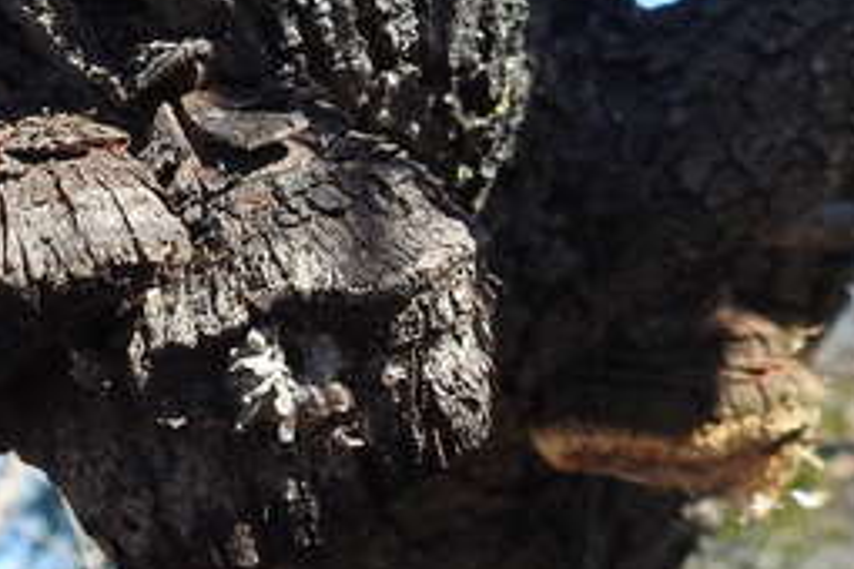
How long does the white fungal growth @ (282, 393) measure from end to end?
Physically, the white fungal growth @ (282, 393) is about 0.045 m in length.
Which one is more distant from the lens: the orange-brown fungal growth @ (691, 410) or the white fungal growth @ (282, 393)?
Between the orange-brown fungal growth @ (691, 410) and the white fungal growth @ (282, 393), the one lying at greater depth is the orange-brown fungal growth.
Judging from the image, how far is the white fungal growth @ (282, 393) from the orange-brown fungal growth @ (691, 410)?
The 3D distance between the white fungal growth @ (282, 393) and the orange-brown fungal growth @ (691, 410) comes to 0.231 m.
